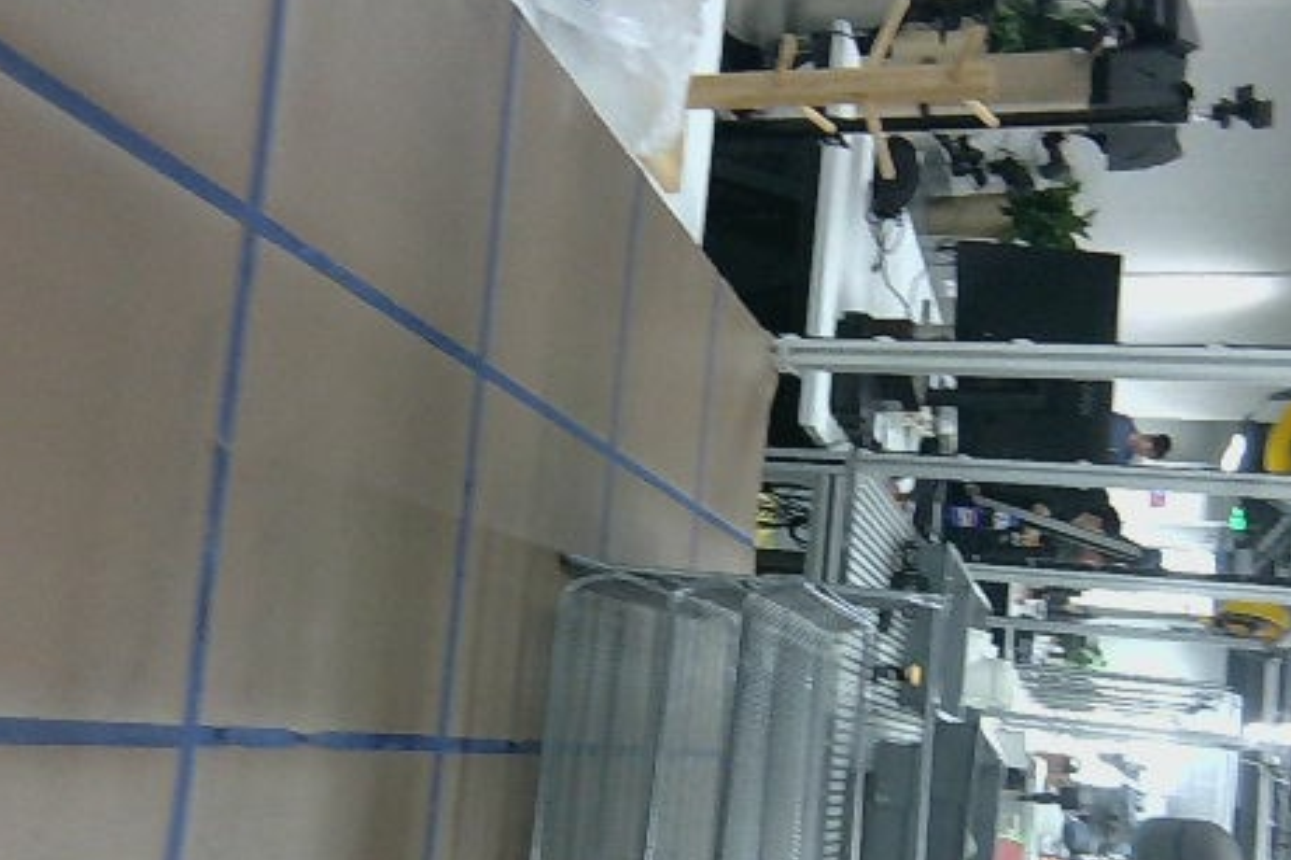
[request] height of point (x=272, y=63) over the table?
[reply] 0.0cm
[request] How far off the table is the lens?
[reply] 38.3cm
